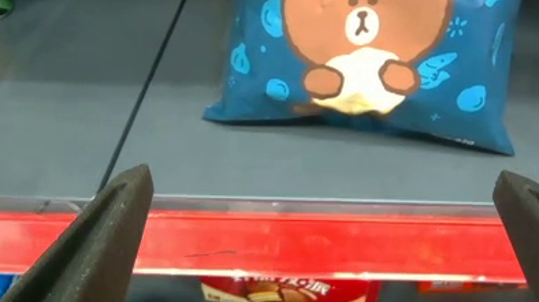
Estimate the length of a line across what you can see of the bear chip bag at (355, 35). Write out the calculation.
True size ≈ 16.6 cm
Endpoints: (233, 24), (511, 51)
Size in pixels = sqrt((511 - 233)^2 + (51 - 24)^2) = 279 px
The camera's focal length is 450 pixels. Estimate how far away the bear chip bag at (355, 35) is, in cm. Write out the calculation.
Distance from the camera = focal length * true size / size in pixels = 450 * 16.6 / 279 = 26.8 cm
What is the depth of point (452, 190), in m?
0.287
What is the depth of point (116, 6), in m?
0.448
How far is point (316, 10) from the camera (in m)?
0.243
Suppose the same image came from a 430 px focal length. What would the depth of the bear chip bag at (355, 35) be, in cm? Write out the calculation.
Distance from the camera = focal length * true size / size in pixels = 430 * 16.6 / 279 = 25.6 cm
